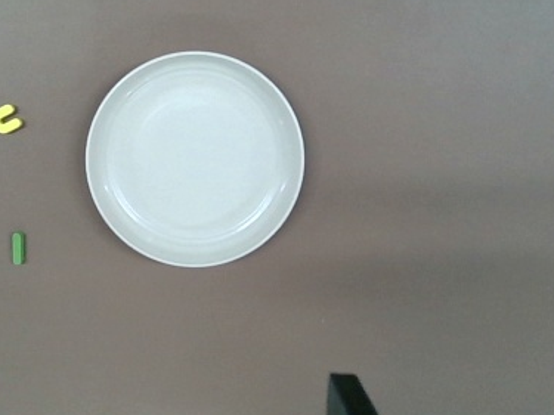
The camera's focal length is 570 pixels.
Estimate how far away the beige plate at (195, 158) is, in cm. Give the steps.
Physical span ≈ 19.8 cm
Edges: (86, 159), (305, 159)
Span in pixels = 305 - 86 = 219 px
Depth = focal length * physical span / span in pixels = 570 * 19.8 / 219 = 51.5 cm
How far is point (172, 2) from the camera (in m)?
0.516
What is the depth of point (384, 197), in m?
0.553
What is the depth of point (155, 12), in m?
0.518
